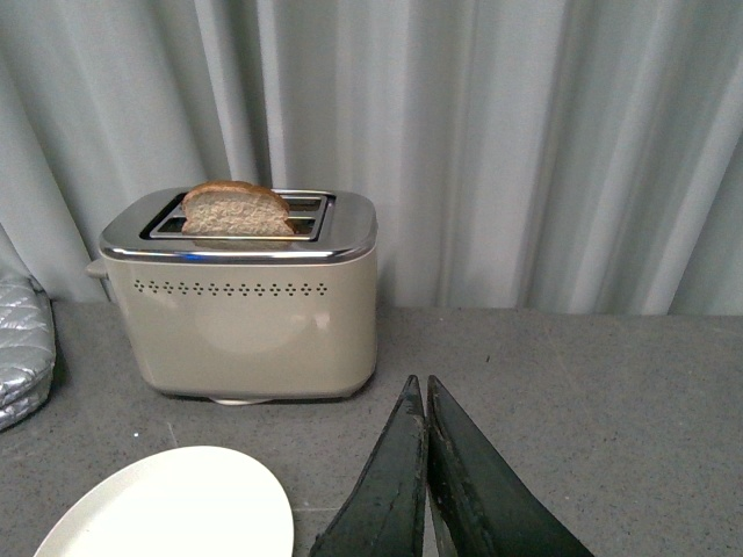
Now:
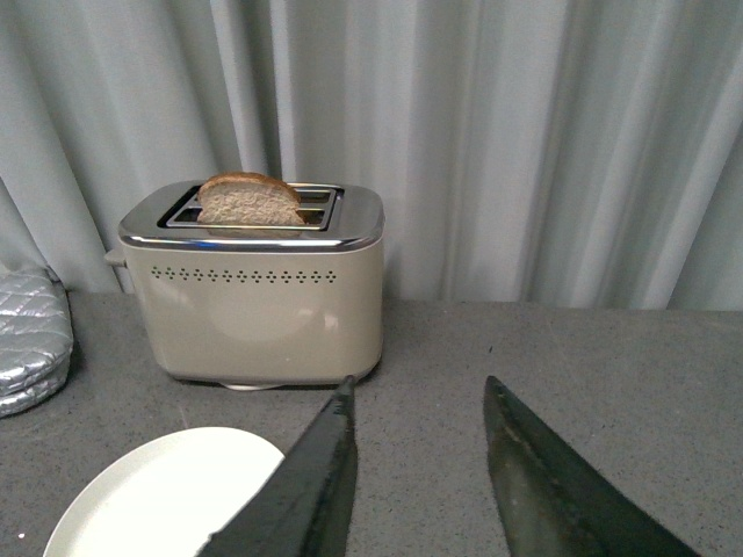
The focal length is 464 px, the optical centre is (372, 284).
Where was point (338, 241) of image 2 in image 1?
[329, 252]
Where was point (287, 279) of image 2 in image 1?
[276, 291]
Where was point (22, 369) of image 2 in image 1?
[1, 387]
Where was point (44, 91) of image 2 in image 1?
[23, 94]
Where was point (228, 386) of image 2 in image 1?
[217, 401]
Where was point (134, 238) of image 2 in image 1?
[115, 250]
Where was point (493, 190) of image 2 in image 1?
[490, 195]
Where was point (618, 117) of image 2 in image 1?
[617, 119]
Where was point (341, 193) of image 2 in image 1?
[333, 200]
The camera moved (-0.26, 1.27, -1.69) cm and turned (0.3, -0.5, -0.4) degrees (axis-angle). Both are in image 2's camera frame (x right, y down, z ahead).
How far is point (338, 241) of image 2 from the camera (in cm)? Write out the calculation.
In image 1: (329, 252)
Lens distortion: small
Corrected for the turn = (329, 252) rotated by (-0.3, 0.5, 0.4) degrees = (333, 254)
Disparity in y = 254 - 241 = 13 px
Pixels from centre = 254 - 284 = -30 px
Depth = (focal length * move down - pixels from centre * move ahead) / disparity = (464 * 1.27 - (-30) * (-1.69)) / 13 = (589.28 - 50.7) / 13 = 538.58 / 13 = 41.4 cm
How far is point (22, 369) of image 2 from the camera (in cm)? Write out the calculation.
In image 1: (1, 387)
Lens distortion: small
Corrected for the turn = (1, 387) rotated by (-0.3, 0.5, 0.4) degrees = (6, 386)
Disparity in y = 386 - 369 = 17 px
Pixels from centre = 386 - 284 = 102 px
Depth = (focal length * move down - pixels from centre * move ahead) / disparity = (464 * 1.27 - 102 * (-1.69)) / 17 = (589.28 - (-172.38)) / 17 = 761.66 / 17 = 44.8 cm
